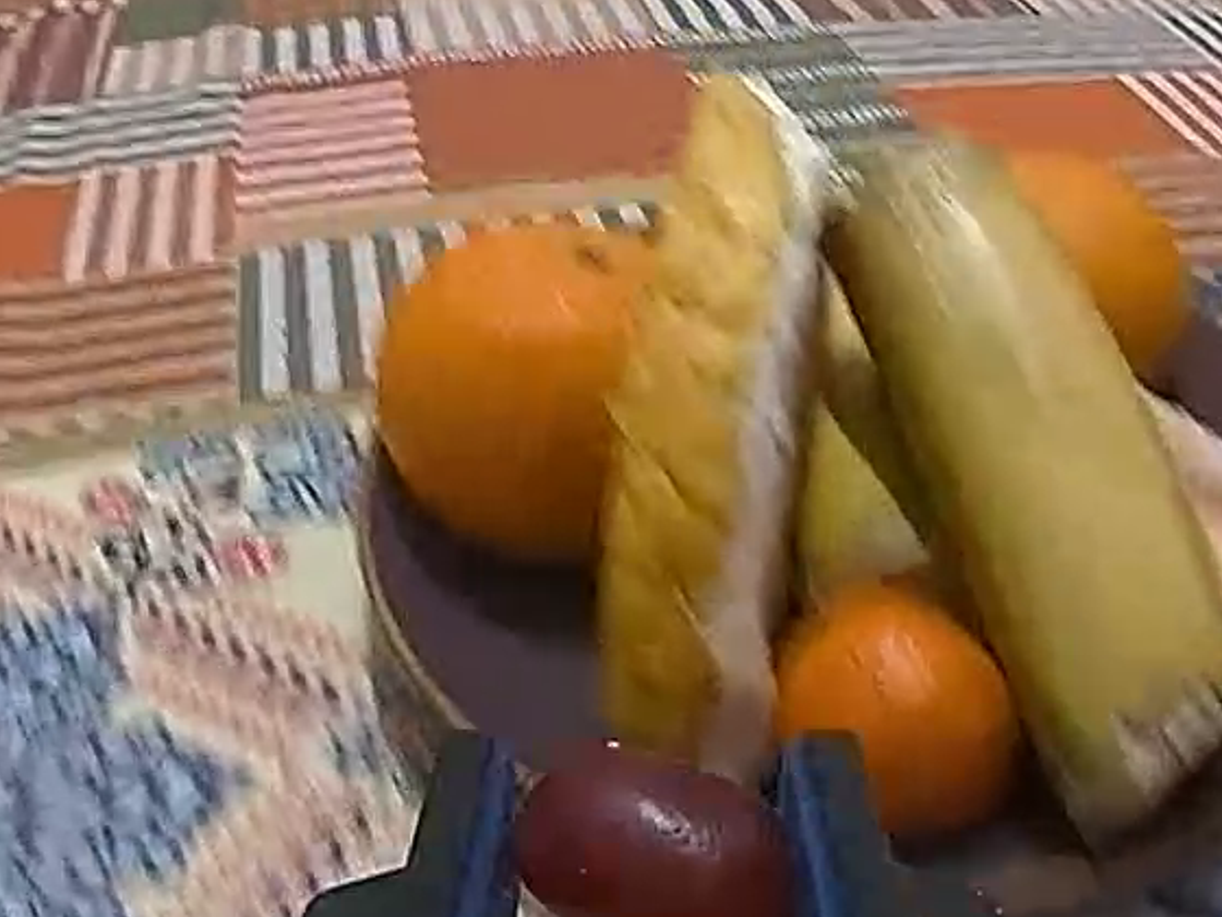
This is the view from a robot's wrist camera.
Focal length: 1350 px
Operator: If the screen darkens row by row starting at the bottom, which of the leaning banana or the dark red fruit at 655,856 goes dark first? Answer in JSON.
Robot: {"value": "the dark red fruit"}
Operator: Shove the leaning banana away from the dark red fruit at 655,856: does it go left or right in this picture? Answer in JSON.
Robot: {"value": "right"}
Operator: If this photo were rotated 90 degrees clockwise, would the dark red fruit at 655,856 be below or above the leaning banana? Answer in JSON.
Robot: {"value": "above"}
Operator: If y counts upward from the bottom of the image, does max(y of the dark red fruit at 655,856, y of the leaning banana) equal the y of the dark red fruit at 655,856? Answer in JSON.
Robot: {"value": "no"}
